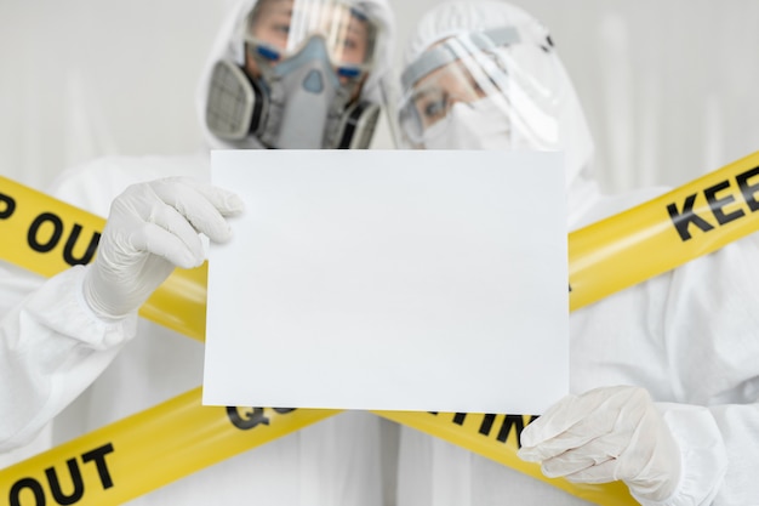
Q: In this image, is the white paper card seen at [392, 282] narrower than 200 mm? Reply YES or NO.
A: NO
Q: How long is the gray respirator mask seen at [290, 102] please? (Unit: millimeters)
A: 186
